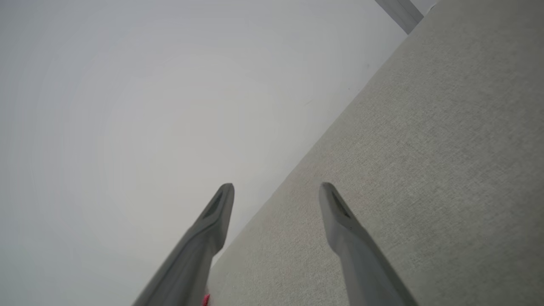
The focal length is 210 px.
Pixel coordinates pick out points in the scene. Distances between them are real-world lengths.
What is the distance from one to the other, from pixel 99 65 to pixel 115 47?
2.54 inches

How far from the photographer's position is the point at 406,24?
471 mm

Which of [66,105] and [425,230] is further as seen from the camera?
[66,105]

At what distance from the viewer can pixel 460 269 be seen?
0.444 feet

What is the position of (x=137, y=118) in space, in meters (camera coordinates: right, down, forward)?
(-0.359, -0.091, 0.549)

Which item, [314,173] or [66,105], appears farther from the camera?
[66,105]

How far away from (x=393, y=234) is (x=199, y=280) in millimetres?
179

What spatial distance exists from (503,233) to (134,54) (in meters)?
0.657

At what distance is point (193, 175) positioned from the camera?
2.056 feet

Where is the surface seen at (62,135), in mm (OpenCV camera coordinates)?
(-584, -47, 557)

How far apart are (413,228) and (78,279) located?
1243 millimetres

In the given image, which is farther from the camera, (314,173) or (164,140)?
(164,140)

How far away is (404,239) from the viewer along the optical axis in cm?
17.5

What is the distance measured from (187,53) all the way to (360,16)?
0.404 metres

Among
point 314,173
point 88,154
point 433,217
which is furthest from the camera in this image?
point 88,154

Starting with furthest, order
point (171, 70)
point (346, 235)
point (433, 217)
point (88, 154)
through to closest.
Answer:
point (88, 154), point (171, 70), point (433, 217), point (346, 235)

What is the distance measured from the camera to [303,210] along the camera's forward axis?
319 millimetres

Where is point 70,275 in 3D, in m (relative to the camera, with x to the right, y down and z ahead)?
(-0.843, 0.514, 0.819)

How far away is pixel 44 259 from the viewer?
749mm

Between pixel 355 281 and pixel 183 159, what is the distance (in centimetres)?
60.7

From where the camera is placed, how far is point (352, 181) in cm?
25.9

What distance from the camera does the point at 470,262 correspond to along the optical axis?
13.2 cm

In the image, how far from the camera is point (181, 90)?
52.4 cm
